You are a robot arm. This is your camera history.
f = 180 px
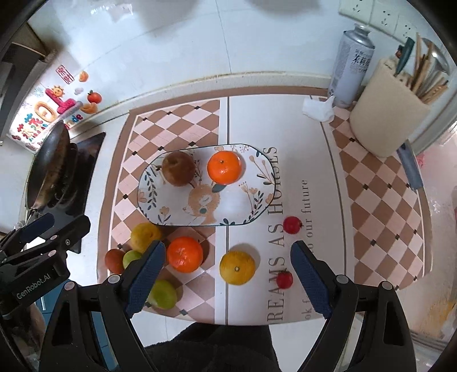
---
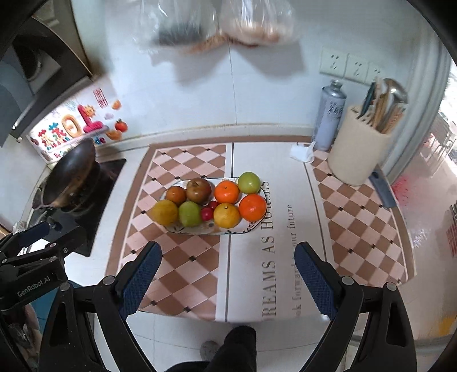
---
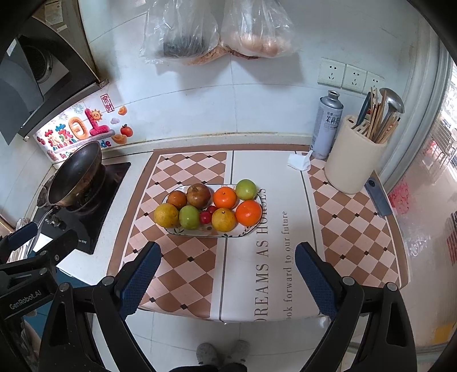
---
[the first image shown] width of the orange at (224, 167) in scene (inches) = 2.4
